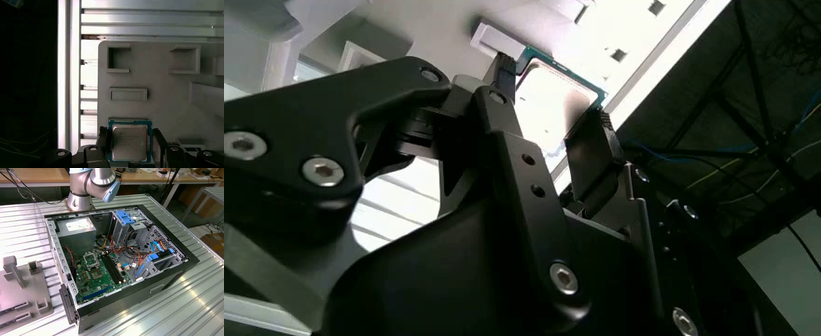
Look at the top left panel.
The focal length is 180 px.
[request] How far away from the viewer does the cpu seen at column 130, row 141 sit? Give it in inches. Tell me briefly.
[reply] The camera is 6.1 inches from the cpu seen at column 130, row 141.
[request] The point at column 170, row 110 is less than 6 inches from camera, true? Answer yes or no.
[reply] no
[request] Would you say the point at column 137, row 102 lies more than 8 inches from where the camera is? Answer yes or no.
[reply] yes
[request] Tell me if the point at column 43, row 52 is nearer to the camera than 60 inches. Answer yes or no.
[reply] yes
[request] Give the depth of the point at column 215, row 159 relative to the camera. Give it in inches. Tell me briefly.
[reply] It's roughly 3.9 inches from the lens.
